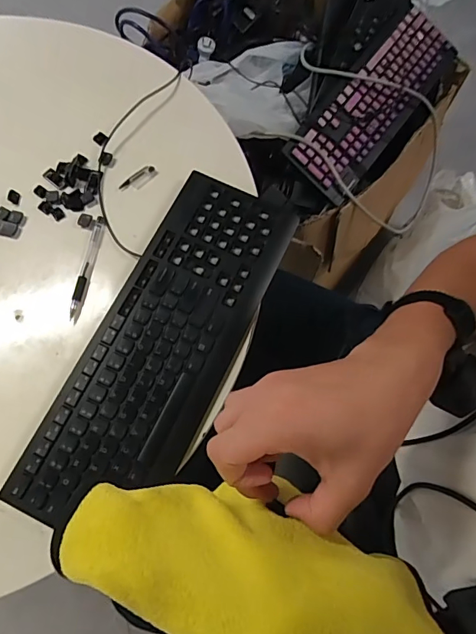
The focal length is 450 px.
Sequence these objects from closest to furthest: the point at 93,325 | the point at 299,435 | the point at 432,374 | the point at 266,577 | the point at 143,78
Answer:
1. the point at 266,577
2. the point at 299,435
3. the point at 432,374
4. the point at 93,325
5. the point at 143,78

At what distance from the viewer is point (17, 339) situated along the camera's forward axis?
490 mm

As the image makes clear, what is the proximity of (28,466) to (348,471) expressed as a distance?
317mm

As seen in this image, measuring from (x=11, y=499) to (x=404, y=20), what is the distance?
1065mm

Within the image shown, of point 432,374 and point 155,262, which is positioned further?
point 155,262

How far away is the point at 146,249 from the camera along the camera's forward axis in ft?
1.68

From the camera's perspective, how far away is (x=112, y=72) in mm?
698

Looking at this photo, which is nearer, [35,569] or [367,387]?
[367,387]

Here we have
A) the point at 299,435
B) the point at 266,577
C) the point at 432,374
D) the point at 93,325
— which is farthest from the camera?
the point at 93,325

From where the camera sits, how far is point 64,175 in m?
0.56

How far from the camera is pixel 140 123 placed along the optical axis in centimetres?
59.5

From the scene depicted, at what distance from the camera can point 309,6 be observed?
113.4cm

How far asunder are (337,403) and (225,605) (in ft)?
0.41

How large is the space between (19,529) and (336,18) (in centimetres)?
106.3

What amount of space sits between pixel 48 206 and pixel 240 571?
0.48m

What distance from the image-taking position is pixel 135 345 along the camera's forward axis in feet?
1.54

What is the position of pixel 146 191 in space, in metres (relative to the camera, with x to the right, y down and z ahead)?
(-0.116, -0.158, 0.564)

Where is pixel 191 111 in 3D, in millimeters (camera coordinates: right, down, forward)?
(-66, -285, 630)

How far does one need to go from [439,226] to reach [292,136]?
16.13 inches

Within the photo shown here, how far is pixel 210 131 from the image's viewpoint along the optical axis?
64.3 centimetres

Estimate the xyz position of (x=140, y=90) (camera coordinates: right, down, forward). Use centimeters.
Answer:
(-15.7, -36.2, 72.3)

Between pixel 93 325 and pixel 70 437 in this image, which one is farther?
pixel 93 325

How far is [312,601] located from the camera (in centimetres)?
22.4
